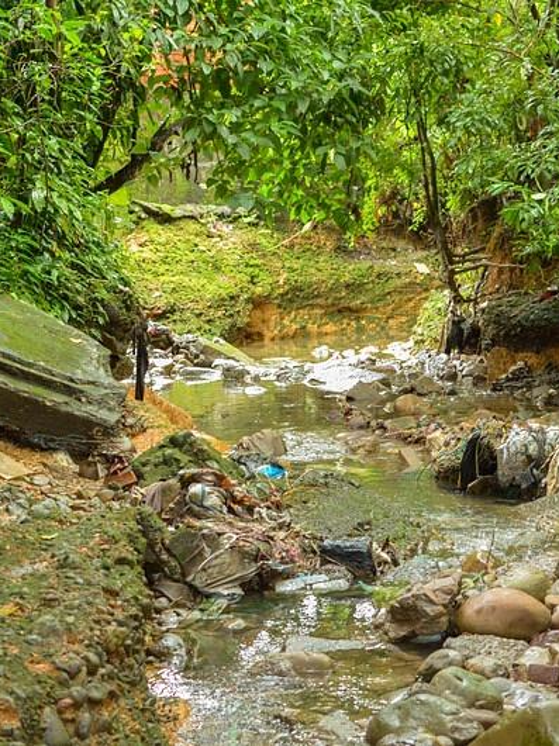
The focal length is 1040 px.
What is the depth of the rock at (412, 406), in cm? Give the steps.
Edge pixels: (393, 404), (430, 404)
Actual size ≈ 32.5 cm
Size in the image = 430 - 393 = 37 px
Distance from the camera = focal length × actual size / size in the image = 1040 × 32.5 / 37 = 913.5 cm
